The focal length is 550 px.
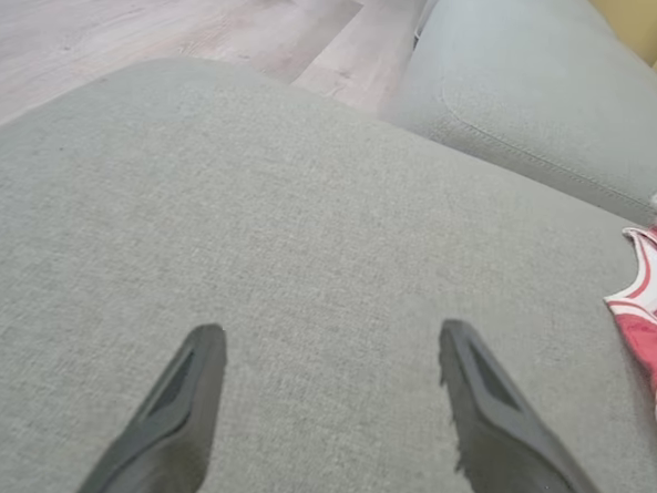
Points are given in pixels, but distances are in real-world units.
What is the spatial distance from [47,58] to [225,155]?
96.3cm

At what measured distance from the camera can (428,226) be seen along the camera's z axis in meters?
0.325

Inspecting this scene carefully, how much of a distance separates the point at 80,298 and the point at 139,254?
0.036 meters

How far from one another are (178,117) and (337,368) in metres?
0.210

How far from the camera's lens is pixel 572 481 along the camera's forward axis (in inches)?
2.77

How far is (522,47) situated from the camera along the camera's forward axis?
906mm

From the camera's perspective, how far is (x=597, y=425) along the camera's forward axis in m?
0.242

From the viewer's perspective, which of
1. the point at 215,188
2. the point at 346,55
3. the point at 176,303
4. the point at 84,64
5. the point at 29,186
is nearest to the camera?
the point at 176,303

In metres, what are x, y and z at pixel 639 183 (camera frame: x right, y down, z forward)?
(0.369, -0.075, 0.647)

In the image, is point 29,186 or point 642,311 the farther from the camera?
point 642,311

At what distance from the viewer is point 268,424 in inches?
7.74

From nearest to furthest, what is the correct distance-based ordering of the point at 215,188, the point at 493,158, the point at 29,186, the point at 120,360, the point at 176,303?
the point at 120,360, the point at 176,303, the point at 29,186, the point at 215,188, the point at 493,158

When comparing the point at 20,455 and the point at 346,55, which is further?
the point at 346,55

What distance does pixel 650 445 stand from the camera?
0.798 feet

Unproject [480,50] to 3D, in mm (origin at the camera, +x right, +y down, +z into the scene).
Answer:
(226, -294, 821)

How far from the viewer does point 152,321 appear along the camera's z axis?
0.215 m

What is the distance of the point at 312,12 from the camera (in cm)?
185.2

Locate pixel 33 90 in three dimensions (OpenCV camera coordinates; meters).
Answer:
(-0.538, -0.285, 0.984)

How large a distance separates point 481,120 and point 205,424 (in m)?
0.625

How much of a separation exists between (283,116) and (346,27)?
1.602m

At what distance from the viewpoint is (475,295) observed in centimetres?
28.7

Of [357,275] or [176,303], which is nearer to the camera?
[176,303]
